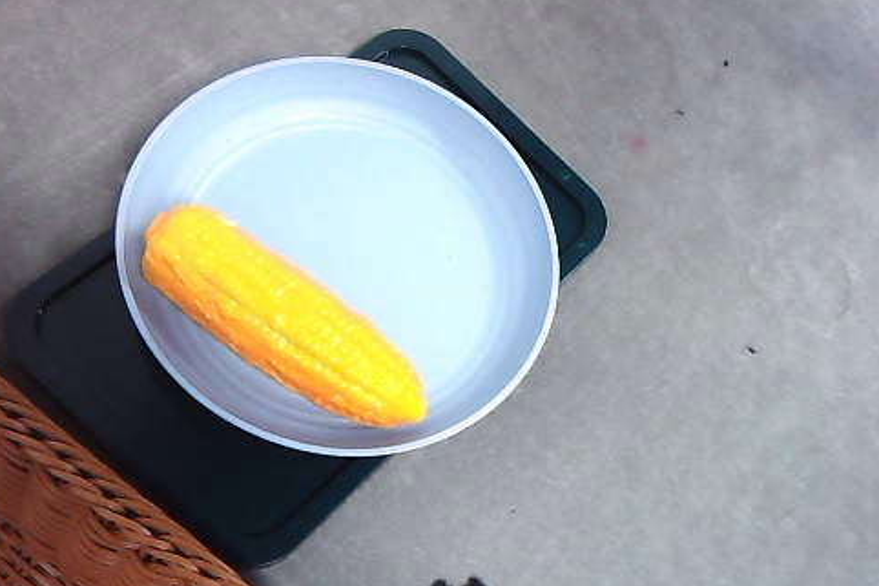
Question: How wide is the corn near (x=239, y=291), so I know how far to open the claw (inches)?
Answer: 1.8 in.

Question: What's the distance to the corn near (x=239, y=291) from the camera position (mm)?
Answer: 343 mm.

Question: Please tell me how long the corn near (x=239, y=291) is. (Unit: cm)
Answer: 14.1 cm.

